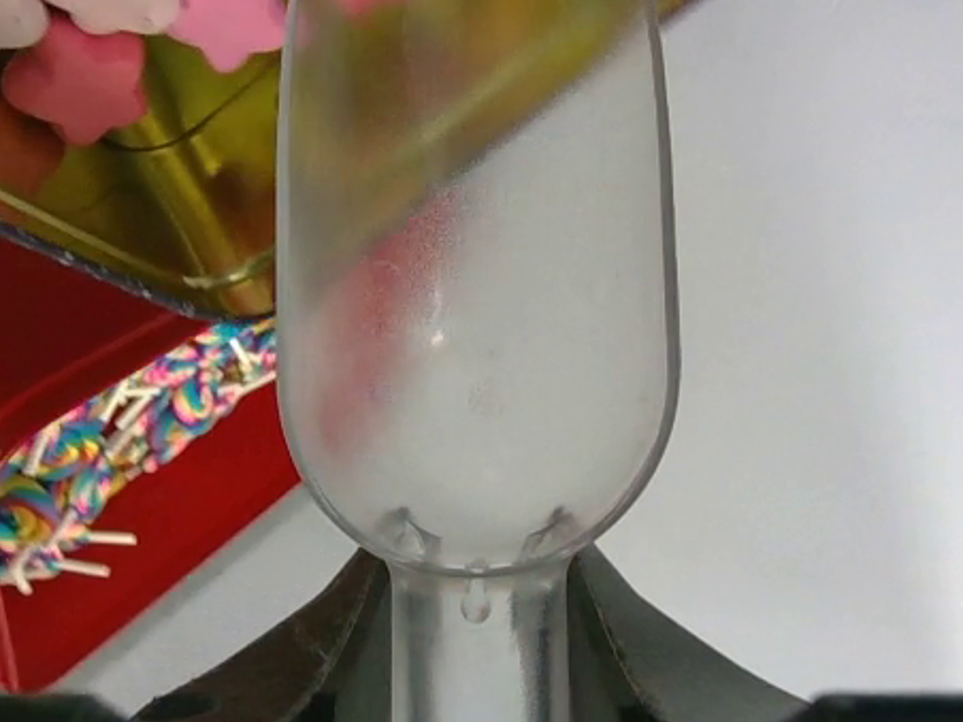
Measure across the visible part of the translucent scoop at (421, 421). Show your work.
Actual span: about 5.7 cm
Edges: (286, 421), (670, 421)
Span in pixels = 670 - 286 = 384 px
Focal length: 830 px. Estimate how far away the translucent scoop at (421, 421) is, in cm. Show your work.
Depth = focal length * actual span / span in pixels = 830 * 5.7 / 384 = 12.3 cm
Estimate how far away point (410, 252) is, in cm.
12.4
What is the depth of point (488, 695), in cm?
11.4
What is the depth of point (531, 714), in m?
0.12
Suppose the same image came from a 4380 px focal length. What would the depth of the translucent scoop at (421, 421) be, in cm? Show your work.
Depth = focal length * actual span / span in pixels = 4380 * 5.7 / 384 = 65.0 cm
